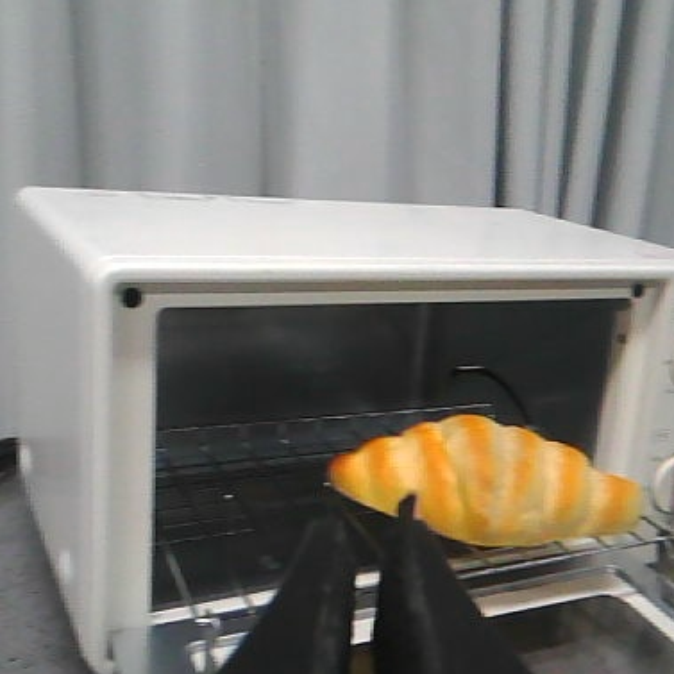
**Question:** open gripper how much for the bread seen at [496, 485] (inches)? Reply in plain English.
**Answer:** Side to side, the width of the bread seen at [496, 485] is about 2.3 inches.

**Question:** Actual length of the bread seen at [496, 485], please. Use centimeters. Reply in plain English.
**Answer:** Lengthwise, the bread seen at [496, 485] comes in at around 13.9 centimeters.

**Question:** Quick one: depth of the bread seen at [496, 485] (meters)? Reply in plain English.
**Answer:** The estimated depth of the bread seen at [496, 485] from the camera is 0.399 meters.

